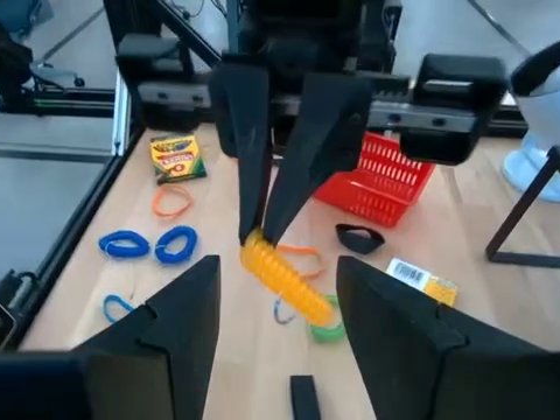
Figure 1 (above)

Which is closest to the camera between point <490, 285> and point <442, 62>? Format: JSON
{"answer": "point <442, 62>"}
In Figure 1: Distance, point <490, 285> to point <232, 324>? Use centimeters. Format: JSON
{"answer_cm": 28.1}
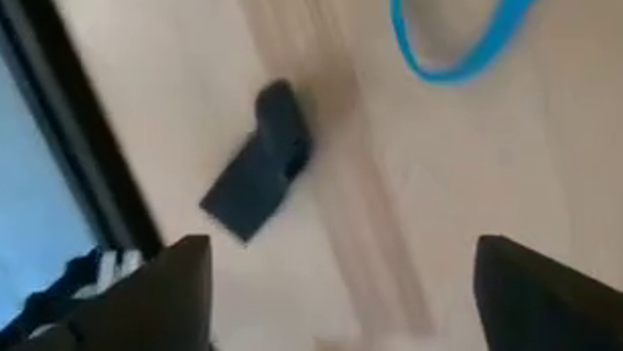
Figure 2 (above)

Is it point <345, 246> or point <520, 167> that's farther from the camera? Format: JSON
{"answer": "point <345, 246>"}
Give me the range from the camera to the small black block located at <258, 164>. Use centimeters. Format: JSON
{"answer_cm": 19.6}
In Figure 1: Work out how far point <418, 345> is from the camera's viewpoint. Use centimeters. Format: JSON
{"answer_cm": 6.9}
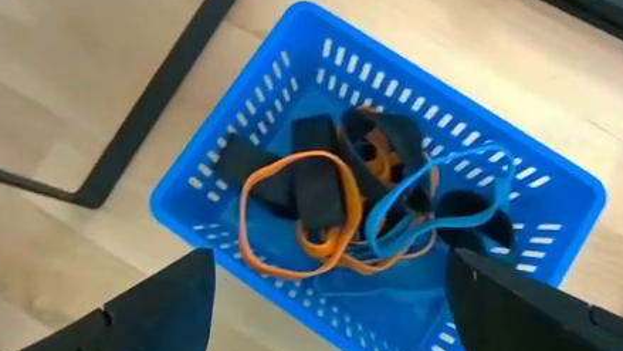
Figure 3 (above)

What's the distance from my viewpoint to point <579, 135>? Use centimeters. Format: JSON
{"answer_cm": 25.3}
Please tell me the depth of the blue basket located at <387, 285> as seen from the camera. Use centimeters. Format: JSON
{"answer_cm": 22.2}
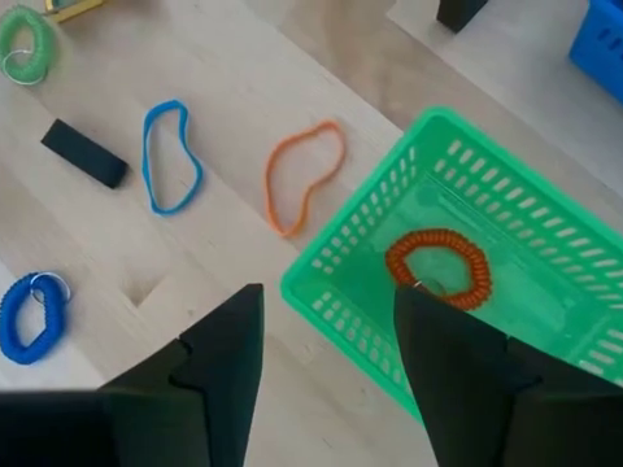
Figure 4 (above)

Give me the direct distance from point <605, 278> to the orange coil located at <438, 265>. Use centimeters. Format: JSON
{"answer_cm": 7.6}
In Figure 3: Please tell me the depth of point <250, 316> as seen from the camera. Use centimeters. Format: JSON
{"answer_cm": 22.9}
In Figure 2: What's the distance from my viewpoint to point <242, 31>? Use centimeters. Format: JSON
{"answer_cm": 18.5}
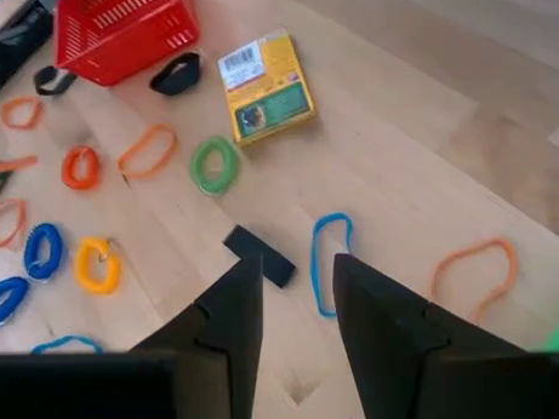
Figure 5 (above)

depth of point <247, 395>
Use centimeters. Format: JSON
{"answer_cm": 7.6}
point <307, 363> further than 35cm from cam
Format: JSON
{"answer": false}
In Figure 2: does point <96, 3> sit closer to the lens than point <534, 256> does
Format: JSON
{"answer": false}
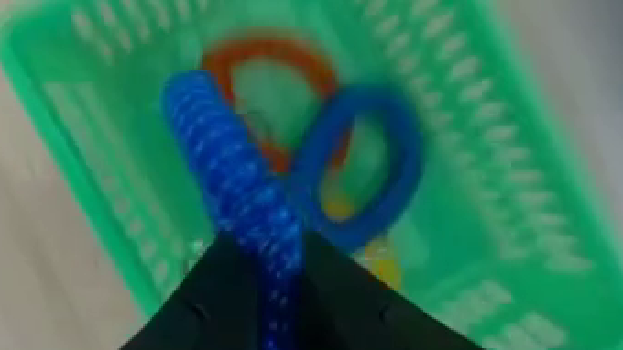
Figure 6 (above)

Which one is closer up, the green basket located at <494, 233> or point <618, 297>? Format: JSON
{"answer": "point <618, 297>"}
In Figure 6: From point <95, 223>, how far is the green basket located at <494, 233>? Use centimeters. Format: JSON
{"answer_cm": 13.1}
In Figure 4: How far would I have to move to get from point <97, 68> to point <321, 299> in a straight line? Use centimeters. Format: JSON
{"answer_cm": 21.6}
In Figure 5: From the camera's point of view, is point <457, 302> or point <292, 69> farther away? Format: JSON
{"answer": "point <292, 69>"}
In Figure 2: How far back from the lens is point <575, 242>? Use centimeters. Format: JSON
{"answer_cm": 17.6}
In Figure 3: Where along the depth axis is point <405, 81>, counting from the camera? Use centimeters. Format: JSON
{"answer_cm": 20.2}
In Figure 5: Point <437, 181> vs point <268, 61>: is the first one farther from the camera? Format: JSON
{"answer": false}
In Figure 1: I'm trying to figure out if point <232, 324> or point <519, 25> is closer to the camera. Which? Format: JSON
{"answer": "point <232, 324>"}
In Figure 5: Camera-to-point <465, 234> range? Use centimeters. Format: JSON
{"answer_cm": 25.5}
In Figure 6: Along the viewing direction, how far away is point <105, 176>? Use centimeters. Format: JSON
{"answer_cm": 15.1}
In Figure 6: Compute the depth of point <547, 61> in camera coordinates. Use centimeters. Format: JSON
{"answer_cm": 22.0}
